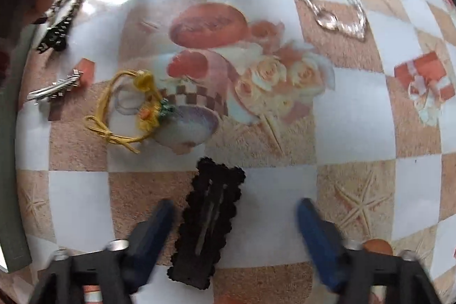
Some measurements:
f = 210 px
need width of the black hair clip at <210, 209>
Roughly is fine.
approximately 1 inch

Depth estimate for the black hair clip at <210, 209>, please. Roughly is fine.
approximately 4 inches

